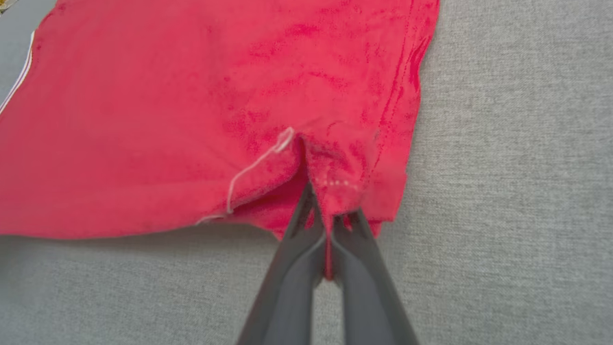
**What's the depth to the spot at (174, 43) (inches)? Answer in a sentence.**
The camera sees the spot at (174, 43) at a depth of 10.3 inches.

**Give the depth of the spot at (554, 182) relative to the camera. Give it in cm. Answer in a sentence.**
From the lens, the spot at (554, 182) is about 13.9 centimeters away.

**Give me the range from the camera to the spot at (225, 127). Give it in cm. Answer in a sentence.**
The spot at (225, 127) appears at a camera distance of 20.6 centimeters.

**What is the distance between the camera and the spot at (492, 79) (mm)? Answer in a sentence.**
The camera sees the spot at (492, 79) at a depth of 163 millimeters.

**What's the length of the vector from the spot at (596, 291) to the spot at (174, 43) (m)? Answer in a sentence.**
Measured in 3D, the distance from the spot at (596, 291) to the spot at (174, 43) is 0.294 meters.

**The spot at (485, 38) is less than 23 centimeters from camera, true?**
yes

